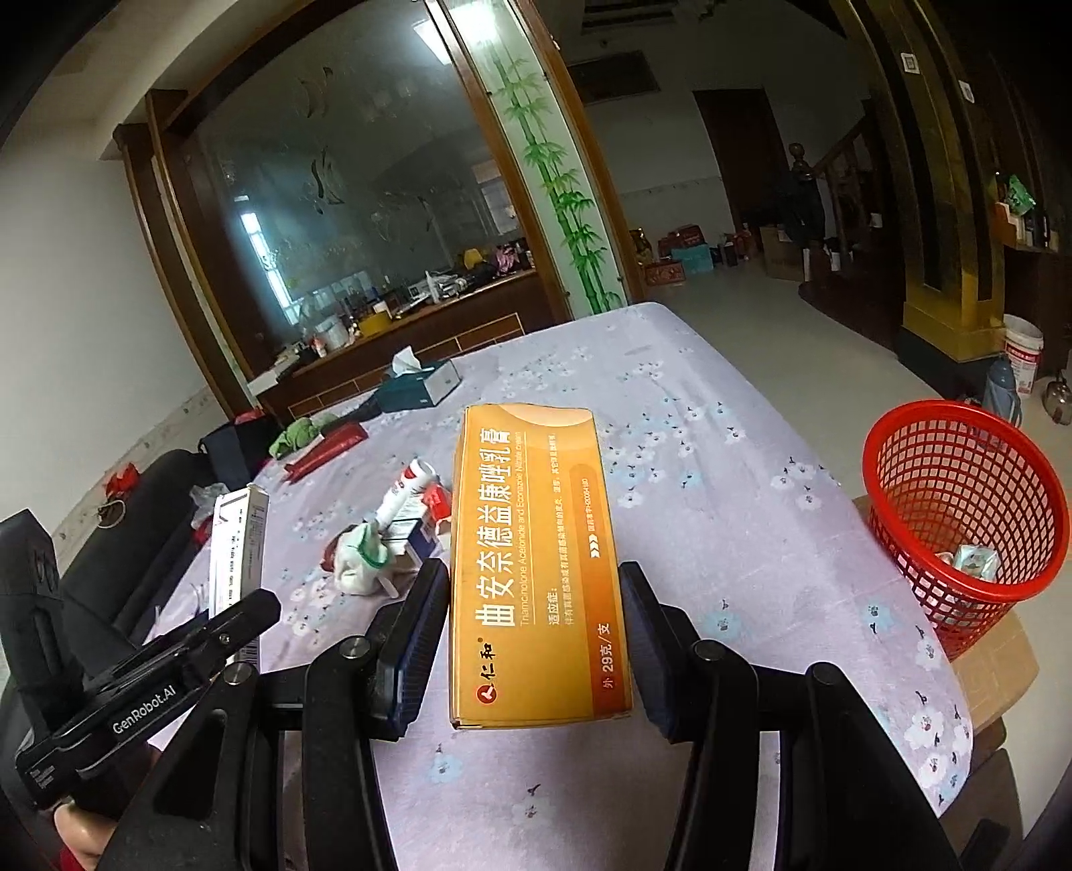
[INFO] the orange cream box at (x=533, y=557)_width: 5cm
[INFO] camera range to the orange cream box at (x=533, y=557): 11cm
